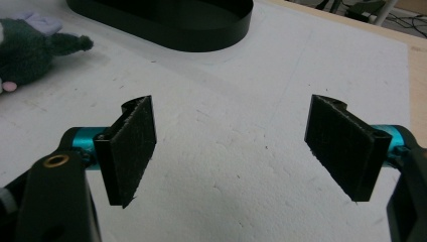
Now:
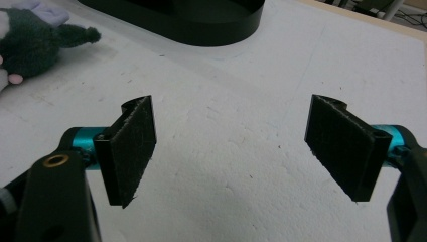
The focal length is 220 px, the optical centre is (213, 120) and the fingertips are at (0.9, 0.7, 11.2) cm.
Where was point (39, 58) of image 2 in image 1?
[33, 66]
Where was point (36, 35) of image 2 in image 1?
[30, 44]
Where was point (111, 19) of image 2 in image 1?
[104, 27]
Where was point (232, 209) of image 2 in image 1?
[219, 208]
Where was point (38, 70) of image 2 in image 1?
[32, 77]
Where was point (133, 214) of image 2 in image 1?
[123, 214]
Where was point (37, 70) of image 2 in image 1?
[31, 78]
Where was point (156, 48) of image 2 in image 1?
[148, 55]
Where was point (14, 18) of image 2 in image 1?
[8, 28]
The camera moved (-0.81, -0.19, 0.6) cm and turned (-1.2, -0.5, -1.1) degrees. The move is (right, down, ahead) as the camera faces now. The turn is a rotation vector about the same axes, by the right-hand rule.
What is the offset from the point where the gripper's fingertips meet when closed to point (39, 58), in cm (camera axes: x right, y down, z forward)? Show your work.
Match in image 1: (33, 66)
Lens distortion: small
Corrected for the turn = (33, 66) rotated by (1.2, 0.5, 1.1) degrees = (36, 58)
Parallax in x = 36 - 39 = -3 px, too small to triangulate
Depth ~ 19.9 cm
Right of the camera ~ -15.9 cm
Down from the camera ~ -5.7 cm
From the fingertips = (right, down, depth) - fingertips = (-15.9, -5.7, 19.9) - (0.9, 0.7, 11.2) = (-16.8, -6.4, 8.7) cm
Is that point where the fingertips would close? no
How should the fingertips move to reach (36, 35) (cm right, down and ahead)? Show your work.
Match in image 1: (30, 44)
Lens distortion: small
Corrected for the turn = (30, 44) rotated by (1.2, 0.5, 1.1) degrees = (33, 36)
Parallax in x = 33 - 36 = -3 px, too small to triangulate
Depth ~ 19.0 cm
Right of the camera = (x - centre x) * depth / focal length = (36 - 213) * 19.0 / 220 = -15.3 cm
Down from the camera = (y - centre y) * depth / focal length = (35 - 120) * 19.0 / 220 = -7.3 cm
From the fingertips = (right, down, depth) - fingertips = (-15.3, -7.3, 19.0) - (0.9, 0.7, 11.2) = (-16.2, -8.0, 7.8) cm
Is that point where the fingertips would close? no
